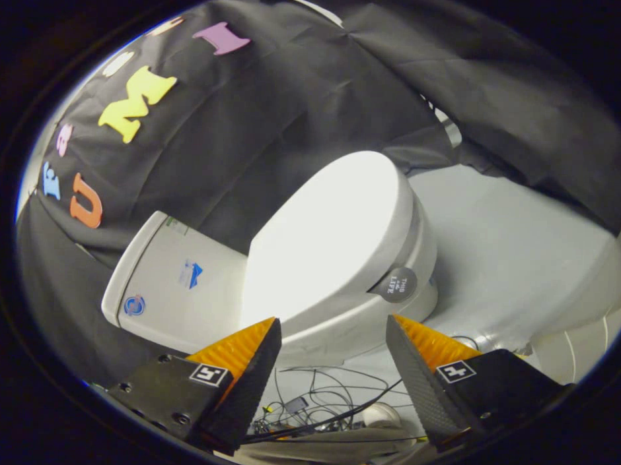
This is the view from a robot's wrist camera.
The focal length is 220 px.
Question: Would the spot at (x=239, y=355) be more than 16 cm from the camera in this shot?
(1) No
(2) Yes
Answer: 1

Question: Which would the camera see as farther away: the black cloth wall at pixel (x=250, y=128) or the pale floor at pixel (x=514, y=260)?
(1) the black cloth wall
(2) the pale floor
Answer: 1

Question: How far away does the spot at (x=485, y=341) sit from the point where this was shot?
(1) 51.3 cm
(2) 34.0 cm
Answer: 2

Question: does the spot at (x=477, y=296) sit further than 30 cm away from the lens
(1) Yes
(2) No
Answer: 1

Question: What is the true 3D distance from the spot at (x=434, y=289) to the pale floor at pixel (x=514, y=260)?
(1) 43.6 cm
(2) 26.2 cm
Answer: 2

Question: What's the distance between the spot at (x=162, y=225) and the black cloth wall at pixel (x=250, y=128)?
(1) 53.9 cm
(2) 397.3 cm
(3) 204.2 cm
(4) 105.0 cm
Answer: 1

